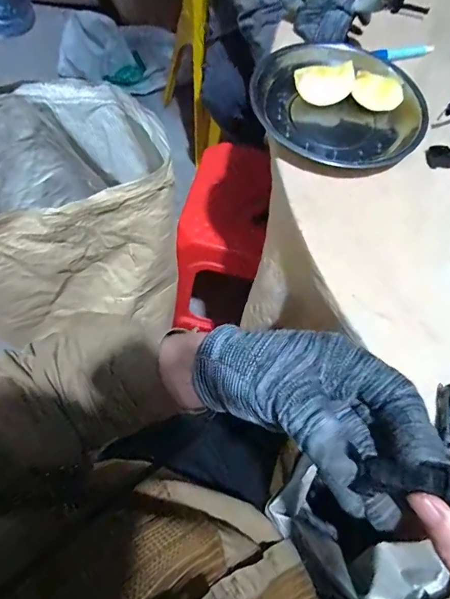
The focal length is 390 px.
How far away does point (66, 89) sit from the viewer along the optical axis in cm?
61.6

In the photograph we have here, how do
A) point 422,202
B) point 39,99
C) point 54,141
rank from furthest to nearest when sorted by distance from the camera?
point 54,141
point 39,99
point 422,202

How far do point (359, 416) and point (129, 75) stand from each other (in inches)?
74.51

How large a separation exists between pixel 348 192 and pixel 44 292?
1.644 ft

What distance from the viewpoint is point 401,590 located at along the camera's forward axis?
476mm

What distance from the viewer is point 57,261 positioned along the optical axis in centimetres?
57.2

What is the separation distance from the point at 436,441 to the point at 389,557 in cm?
45.9

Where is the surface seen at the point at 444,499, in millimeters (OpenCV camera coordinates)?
(94, 85, 167)

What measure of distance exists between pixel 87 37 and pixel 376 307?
1884mm

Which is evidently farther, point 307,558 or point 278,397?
point 307,558

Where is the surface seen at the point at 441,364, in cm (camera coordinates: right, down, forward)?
(17.7, 5.3, 32.2)

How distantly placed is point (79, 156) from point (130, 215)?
285mm

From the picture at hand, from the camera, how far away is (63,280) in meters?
0.635

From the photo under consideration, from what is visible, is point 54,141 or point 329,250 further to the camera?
point 54,141

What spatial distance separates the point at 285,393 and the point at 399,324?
0.188m

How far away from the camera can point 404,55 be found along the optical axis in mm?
497

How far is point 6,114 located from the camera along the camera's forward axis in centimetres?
62.4

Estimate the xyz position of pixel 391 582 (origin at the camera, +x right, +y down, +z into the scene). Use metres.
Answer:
(0.206, 0.350, 0.484)

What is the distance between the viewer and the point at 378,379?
0.200 metres

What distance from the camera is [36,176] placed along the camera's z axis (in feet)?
2.417

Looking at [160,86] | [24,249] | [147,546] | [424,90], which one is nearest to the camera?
[147,546]

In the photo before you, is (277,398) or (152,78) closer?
(277,398)

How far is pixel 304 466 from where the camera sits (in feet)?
1.680
